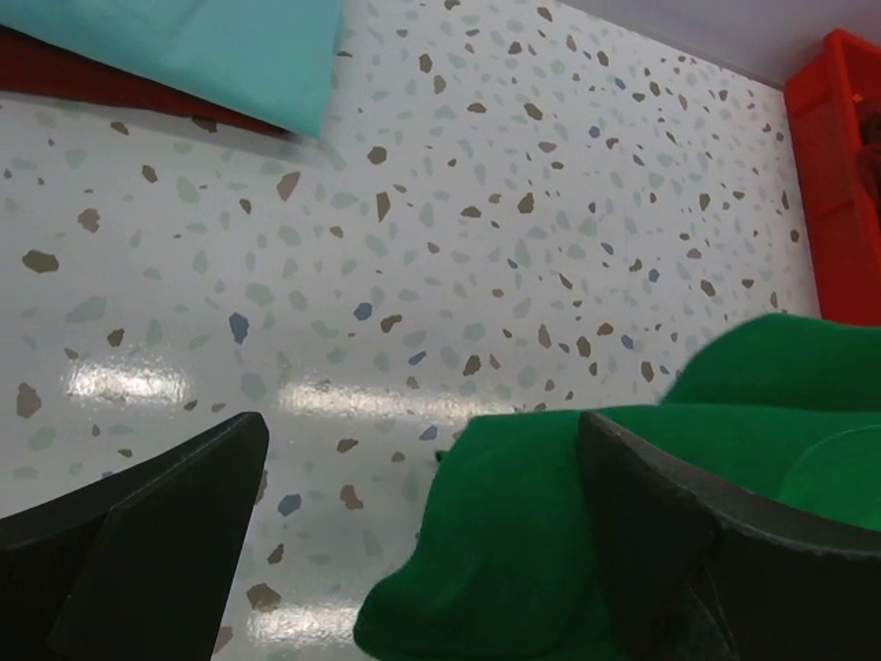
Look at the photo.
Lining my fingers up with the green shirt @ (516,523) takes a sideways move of 1.0 inches to the right.
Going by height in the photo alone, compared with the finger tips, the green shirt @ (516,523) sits lower.
